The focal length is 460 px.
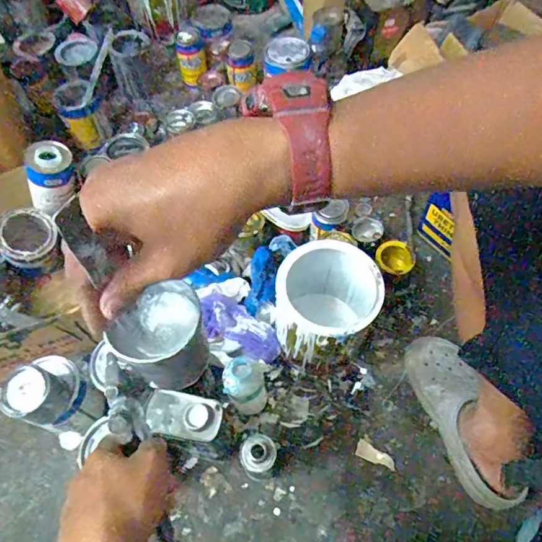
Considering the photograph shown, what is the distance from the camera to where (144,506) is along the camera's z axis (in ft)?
1.045

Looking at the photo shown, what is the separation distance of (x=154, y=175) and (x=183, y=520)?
2.193ft

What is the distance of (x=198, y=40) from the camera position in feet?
3.784

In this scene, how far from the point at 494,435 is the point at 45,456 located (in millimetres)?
723

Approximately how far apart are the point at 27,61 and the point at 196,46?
0.416 meters

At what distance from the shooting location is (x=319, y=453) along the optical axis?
779 mm

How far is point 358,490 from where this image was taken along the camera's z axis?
74.9 centimetres

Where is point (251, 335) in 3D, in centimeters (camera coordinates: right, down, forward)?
(-3.5, 11.4, 81.9)

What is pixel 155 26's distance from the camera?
1308 millimetres

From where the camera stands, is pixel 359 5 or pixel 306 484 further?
pixel 359 5

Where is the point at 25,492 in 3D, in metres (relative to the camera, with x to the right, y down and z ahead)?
(-0.407, 0.368, 0.764)

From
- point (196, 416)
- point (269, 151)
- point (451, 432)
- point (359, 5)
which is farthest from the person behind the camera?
point (359, 5)

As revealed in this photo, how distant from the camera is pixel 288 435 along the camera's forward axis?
79.7 centimetres

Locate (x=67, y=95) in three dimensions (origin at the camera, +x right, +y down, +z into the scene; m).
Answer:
(-0.471, -0.406, 1.062)

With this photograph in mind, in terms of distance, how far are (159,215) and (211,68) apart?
1.047 meters

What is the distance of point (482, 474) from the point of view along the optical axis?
684mm

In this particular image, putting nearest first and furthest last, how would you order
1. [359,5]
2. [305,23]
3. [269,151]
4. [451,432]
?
[269,151]
[451,432]
[359,5]
[305,23]

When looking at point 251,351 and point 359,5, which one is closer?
point 251,351

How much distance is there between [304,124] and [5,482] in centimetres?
83.2

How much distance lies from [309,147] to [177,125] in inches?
34.92

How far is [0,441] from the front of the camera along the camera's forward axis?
0.805m

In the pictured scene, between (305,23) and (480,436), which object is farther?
(305,23)

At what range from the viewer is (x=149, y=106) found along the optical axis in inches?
48.22
